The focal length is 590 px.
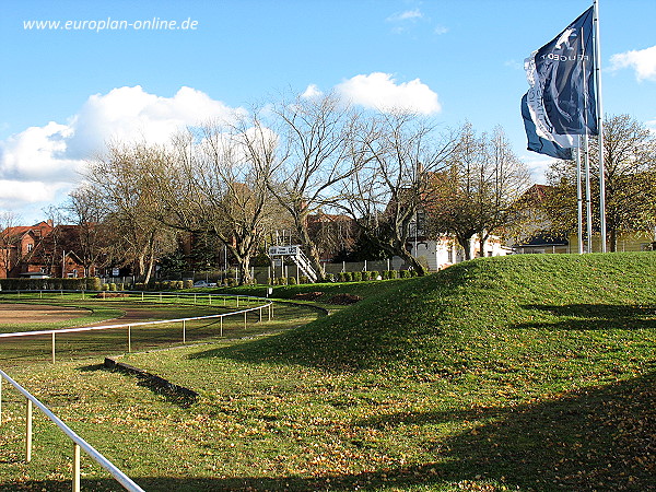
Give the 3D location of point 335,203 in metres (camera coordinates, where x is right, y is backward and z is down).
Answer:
(0.51, -42.72, -3.03)

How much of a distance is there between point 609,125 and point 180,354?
31683 millimetres

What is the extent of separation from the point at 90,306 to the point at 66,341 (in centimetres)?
2141

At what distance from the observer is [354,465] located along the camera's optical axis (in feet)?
23.4

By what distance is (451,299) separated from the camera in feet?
51.6

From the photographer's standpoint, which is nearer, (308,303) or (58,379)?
(58,379)

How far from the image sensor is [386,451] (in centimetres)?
763

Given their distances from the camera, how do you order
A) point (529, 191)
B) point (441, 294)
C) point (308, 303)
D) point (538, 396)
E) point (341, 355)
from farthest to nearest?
point (529, 191) > point (308, 303) > point (441, 294) > point (341, 355) > point (538, 396)

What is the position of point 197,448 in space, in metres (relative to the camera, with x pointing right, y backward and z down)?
(-1.72, -7.82, 2.67)

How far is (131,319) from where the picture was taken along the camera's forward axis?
95.0 ft

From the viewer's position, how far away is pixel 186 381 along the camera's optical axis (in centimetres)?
1205

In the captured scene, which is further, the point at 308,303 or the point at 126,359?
the point at 308,303

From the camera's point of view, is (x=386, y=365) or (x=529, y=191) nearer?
(x=386, y=365)

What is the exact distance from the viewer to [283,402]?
1022cm

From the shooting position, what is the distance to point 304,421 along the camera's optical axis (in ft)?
30.0

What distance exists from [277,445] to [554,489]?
3546mm

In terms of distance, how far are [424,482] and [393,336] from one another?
7526mm

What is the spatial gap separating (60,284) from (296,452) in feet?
200

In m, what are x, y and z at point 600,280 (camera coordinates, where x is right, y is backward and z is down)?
(7.97, -17.33, 1.01)

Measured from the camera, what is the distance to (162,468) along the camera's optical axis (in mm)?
6930

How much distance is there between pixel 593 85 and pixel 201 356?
1727 centimetres

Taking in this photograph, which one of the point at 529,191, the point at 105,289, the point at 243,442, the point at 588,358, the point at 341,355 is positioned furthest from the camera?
the point at 105,289

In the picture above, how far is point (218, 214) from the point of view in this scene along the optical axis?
47.9 metres
